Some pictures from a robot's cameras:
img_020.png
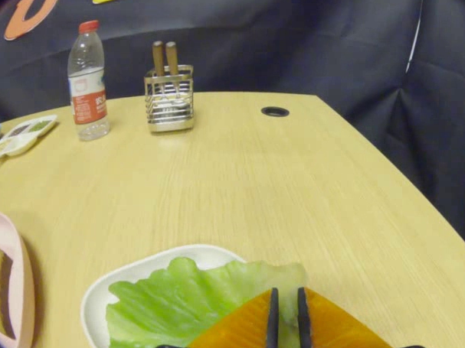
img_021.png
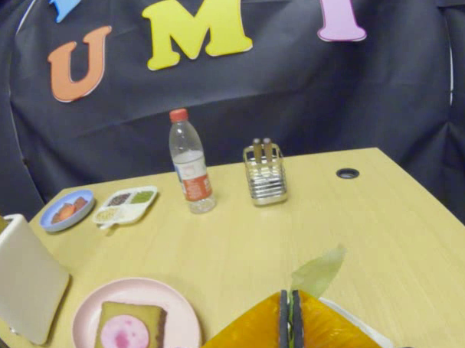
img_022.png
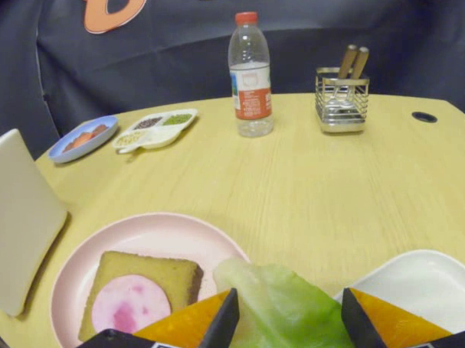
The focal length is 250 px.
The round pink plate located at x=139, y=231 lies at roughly 8.7 in from the camera.
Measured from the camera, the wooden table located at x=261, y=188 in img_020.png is 10.7 in away.
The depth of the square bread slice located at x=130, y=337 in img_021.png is 8.1 in.
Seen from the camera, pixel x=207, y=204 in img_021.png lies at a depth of 20.0 in.
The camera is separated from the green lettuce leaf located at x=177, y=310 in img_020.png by 5.0 in.
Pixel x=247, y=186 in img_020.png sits 10.9 in from the camera.
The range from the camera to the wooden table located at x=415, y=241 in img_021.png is 11.2 in.
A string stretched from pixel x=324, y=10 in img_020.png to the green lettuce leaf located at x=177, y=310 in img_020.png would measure 33.5 in.
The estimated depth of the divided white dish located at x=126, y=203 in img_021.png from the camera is 22.5 in.
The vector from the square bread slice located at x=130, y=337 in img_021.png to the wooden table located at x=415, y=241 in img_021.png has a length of 16.8 in.
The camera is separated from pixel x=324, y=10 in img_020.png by 21.9 in.
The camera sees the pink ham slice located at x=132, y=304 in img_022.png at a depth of 5.6 in.
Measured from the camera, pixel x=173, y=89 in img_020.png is 14.3 in away.
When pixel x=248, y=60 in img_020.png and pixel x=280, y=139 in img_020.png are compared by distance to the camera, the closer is pixel x=280, y=139 in img_020.png.
